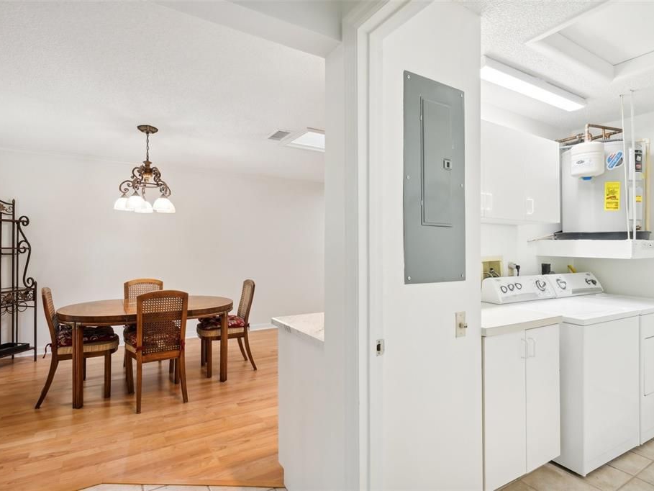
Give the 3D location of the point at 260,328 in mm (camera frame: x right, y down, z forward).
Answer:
(-1019, 1273, 5720)

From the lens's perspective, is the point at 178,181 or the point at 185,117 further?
the point at 178,181

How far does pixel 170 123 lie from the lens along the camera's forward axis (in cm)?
333

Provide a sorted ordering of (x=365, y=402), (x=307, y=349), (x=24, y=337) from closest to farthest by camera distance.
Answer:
(x=365, y=402), (x=307, y=349), (x=24, y=337)

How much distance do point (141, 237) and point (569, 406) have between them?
475 cm

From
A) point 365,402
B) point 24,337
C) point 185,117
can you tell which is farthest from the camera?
point 24,337

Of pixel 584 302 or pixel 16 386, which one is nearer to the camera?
pixel 584 302

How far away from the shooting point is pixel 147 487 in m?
1.89

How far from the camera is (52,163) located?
14.2 feet

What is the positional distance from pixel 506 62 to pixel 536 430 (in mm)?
2104

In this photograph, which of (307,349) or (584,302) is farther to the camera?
(584,302)

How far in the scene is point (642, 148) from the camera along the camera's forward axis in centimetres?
301

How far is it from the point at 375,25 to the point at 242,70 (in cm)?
139

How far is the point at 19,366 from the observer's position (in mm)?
3782

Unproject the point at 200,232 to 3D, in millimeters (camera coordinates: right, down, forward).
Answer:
(-1799, -187, 5266)

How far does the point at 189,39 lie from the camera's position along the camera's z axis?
2.03m

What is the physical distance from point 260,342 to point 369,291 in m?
3.94

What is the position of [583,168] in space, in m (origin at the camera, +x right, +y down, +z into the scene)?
(1.90, -0.57, 2.86)

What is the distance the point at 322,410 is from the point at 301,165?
3.98m

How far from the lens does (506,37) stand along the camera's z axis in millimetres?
2076

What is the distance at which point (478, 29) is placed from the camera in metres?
1.87

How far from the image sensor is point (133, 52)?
214 centimetres

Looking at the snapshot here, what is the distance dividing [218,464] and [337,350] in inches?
52.3
